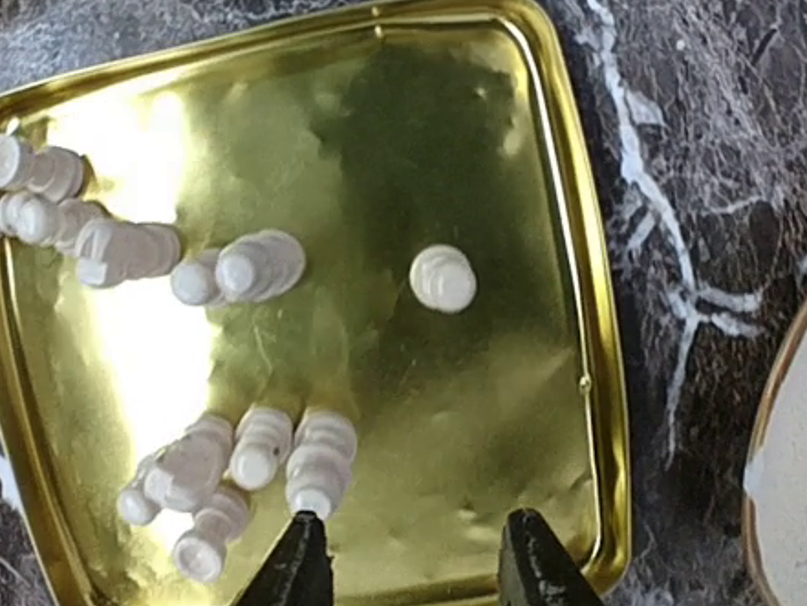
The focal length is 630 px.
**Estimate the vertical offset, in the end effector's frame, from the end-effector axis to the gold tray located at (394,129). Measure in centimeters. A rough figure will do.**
4 cm up

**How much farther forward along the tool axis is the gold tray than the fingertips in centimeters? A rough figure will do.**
10 cm

